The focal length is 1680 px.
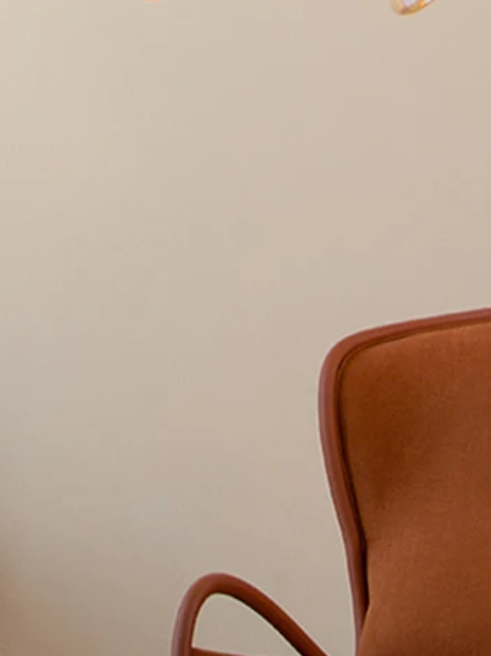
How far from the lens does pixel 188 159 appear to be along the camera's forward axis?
13.7ft

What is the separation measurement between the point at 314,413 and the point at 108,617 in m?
0.69

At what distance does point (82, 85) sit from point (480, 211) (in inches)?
41.7

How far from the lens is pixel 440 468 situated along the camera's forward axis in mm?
3256

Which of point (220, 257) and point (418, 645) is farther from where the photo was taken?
point (220, 257)

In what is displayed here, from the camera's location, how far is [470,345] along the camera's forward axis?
328 centimetres

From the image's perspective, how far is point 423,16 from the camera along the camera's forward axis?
171 inches

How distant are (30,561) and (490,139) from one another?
156 centimetres

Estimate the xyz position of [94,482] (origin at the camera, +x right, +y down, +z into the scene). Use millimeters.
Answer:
(-360, 365, 4042)

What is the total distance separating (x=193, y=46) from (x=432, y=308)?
897mm

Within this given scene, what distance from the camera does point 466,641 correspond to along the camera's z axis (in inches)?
121

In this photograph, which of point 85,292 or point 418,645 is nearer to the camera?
point 418,645

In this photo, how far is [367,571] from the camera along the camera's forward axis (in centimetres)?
334

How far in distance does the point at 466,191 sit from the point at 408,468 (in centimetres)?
119

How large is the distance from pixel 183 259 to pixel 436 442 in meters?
1.09

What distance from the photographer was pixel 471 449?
3233 millimetres

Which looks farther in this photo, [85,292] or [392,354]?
[85,292]

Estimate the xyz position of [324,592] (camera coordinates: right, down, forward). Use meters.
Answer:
(0.19, 0.63, 4.09)

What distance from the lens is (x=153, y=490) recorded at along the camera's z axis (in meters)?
4.06

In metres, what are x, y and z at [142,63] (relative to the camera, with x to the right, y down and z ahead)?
(-0.26, -0.67, 4.20)

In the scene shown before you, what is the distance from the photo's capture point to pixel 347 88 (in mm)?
4280
